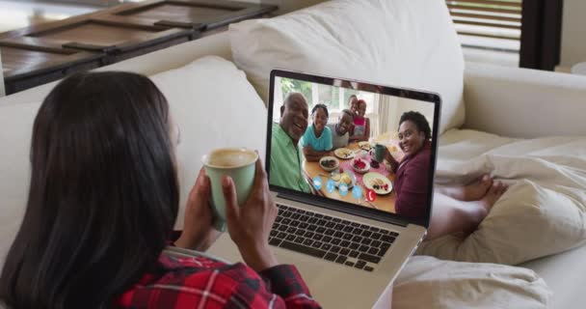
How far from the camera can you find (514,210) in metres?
1.52

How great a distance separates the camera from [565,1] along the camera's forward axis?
118 inches

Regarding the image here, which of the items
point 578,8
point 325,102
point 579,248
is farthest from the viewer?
point 578,8

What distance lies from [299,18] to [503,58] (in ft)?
5.35

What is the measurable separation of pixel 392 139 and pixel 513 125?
1056 mm

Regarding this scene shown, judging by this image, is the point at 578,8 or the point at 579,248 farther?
the point at 578,8

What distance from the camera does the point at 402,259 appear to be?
4.01ft

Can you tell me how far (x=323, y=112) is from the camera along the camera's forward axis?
1335mm

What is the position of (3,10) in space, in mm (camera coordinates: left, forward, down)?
(602, 1553, -299)

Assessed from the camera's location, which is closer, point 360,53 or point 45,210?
point 45,210

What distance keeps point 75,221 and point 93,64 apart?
3.57 ft

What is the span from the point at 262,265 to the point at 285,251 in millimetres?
284

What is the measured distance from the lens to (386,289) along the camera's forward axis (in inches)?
45.4

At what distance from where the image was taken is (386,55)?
1.95 m

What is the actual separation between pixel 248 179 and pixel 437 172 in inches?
35.6

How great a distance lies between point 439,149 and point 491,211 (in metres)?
0.53

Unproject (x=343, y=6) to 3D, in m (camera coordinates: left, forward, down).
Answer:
(-0.14, 2.03, -0.40)

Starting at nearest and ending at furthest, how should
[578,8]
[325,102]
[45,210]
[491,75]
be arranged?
[45,210] < [325,102] < [491,75] < [578,8]

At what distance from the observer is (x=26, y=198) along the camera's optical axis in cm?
119

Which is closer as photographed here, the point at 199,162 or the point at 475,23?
the point at 199,162

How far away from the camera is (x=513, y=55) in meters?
3.22

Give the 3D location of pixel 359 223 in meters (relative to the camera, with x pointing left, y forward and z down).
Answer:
(-0.12, 1.32, 0.12)

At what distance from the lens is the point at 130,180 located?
31.6 inches
